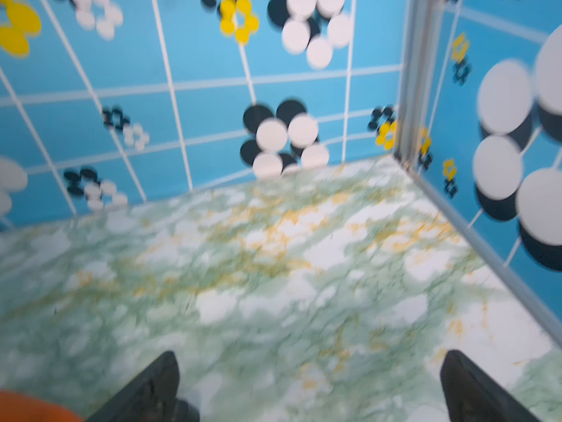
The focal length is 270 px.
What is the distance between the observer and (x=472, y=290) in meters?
0.275

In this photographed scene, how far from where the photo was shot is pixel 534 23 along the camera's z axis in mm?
256

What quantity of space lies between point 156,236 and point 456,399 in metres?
0.405

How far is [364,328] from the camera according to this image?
10.39 inches

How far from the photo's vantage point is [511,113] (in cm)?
29.9

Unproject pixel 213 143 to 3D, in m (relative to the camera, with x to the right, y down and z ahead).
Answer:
(-0.116, -0.112, 0.494)

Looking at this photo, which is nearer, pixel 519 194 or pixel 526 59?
pixel 526 59

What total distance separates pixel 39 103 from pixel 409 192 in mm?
561

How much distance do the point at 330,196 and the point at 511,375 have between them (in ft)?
0.938

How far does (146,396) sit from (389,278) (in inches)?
10.93

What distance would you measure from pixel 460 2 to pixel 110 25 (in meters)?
0.470

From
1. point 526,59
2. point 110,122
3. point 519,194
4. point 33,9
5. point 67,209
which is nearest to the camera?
point 526,59

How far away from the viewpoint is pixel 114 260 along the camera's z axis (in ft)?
1.263

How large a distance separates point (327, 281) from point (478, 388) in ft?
0.790

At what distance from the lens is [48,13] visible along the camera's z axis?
1.214 feet

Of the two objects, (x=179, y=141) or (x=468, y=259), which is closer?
(x=468, y=259)

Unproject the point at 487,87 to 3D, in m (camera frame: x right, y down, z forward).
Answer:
(0.265, -0.147, 0.325)

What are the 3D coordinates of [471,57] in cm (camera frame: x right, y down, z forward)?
(25.5, -19.1, 34.2)

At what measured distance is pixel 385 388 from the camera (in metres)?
0.224

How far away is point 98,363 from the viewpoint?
28.1cm

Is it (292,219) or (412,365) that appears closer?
(412,365)

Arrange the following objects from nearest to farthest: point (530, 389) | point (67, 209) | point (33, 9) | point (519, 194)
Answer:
point (530, 389) < point (519, 194) < point (33, 9) < point (67, 209)

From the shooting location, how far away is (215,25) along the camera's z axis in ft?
1.304
